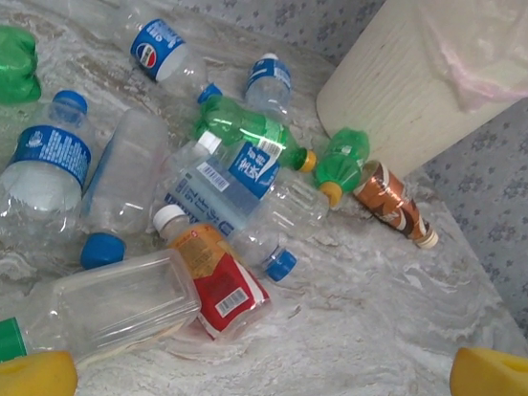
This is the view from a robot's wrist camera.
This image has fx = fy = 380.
fingertips → the white cap @ (171,210) = 27.2cm
the green label @ (1,337) distance from fingertips = 20.2cm
the blue cap @ (103,249) forward separation from the jaw tips along the gripper's pointing direction = 18.0cm
lateral correction for the blue cap @ (103,249) = 11.9cm left
